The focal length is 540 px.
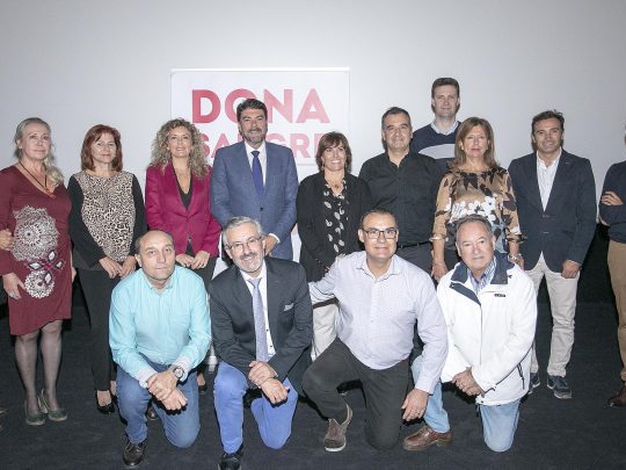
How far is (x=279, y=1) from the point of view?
4681mm

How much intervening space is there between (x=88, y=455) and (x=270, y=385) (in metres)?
1.01

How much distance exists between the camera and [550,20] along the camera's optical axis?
483 centimetres

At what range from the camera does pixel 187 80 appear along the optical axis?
15.6 feet

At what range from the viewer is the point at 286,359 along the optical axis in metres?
2.62

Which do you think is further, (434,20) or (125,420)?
(434,20)

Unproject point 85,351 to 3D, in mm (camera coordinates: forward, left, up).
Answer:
(4158, 1785, -908)

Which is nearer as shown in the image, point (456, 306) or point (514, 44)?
point (456, 306)

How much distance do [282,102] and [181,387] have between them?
2.92 meters

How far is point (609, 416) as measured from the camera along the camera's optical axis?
3046mm

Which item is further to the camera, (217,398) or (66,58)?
(66,58)

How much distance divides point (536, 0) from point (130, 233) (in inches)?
159

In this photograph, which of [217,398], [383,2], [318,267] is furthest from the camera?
[383,2]

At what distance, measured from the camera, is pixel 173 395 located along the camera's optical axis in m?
2.41

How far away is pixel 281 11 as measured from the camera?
15.4 feet

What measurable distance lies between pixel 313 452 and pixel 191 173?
68.4 inches

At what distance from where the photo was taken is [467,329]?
263 cm

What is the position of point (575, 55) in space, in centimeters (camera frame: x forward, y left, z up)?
(488, -234, 161)

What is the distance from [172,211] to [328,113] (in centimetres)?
216

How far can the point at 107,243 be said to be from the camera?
2974 millimetres

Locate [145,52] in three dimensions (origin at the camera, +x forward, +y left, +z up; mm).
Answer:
(4715, 1484, 1611)

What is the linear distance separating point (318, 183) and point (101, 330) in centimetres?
150

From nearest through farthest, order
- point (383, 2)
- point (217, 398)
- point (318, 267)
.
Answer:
point (217, 398)
point (318, 267)
point (383, 2)
